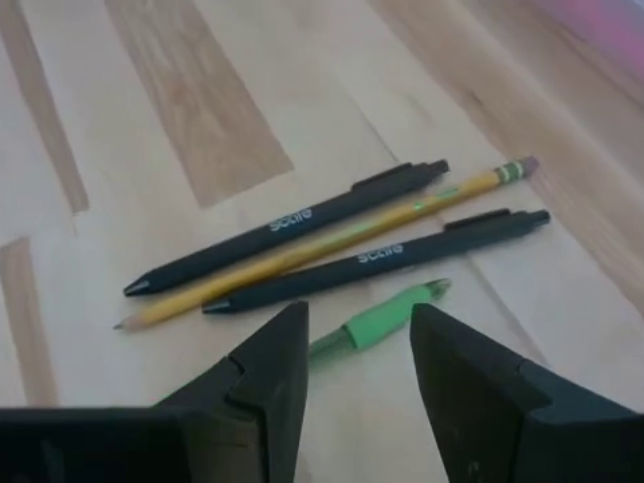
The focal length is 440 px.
From the viewpoint of this shot, is the green pen at <380, 319> under 8 cm away?
Options: Yes | No
-> No
From the camera's point of view, is the spot at <38, 24> or the spot at <362, 156> farther away?
Options: the spot at <38, 24> | the spot at <362, 156>
-> the spot at <38, 24>
I need to know which is nearer the camera, the spot at <78, 106> or the spot at <531, 301>.
Options: the spot at <78, 106> | the spot at <531, 301>
-> the spot at <531, 301>
Who's farther from the camera here, the spot at <149, 180> or the spot at <164, 67>?
Options: the spot at <149, 180> | the spot at <164, 67>
-> the spot at <164, 67>
distance camera the yellow pencil at <319, 246>
Options: 18.0 cm | 30.0 cm
-> 18.0 cm
